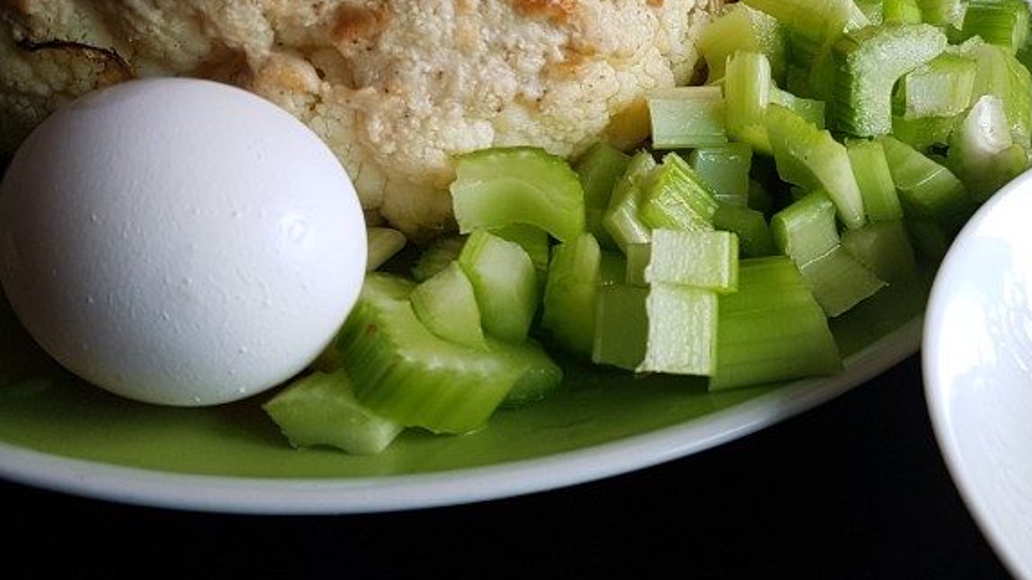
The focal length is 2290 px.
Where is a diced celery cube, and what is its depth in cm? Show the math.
Pixel: (330, 415)
Edges: (271, 395), (395, 436)
Span in pixels = √((395 - 271)² + (436 - 395)²) = 131 px
Actual span ≈ 1.9 cm
Depth = focal length · actual span / span in pixels = 2290 · 1.9 / 131 = 33.2 cm
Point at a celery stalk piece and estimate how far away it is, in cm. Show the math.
Pixel: (431, 364)
Edges: (339, 334), (546, 388)
Span in pixels = √((546 - 339)² + (388 - 334)²) = 214 px
Actual span ≈ 3.2 cm
Depth = focal length · actual span / span in pixels = 2290 · 3.2 / 214 = 34.2 cm
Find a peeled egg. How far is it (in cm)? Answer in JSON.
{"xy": [179, 240], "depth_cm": 32.7}
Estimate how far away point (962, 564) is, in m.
0.356
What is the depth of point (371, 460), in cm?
33.6
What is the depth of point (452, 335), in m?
0.348
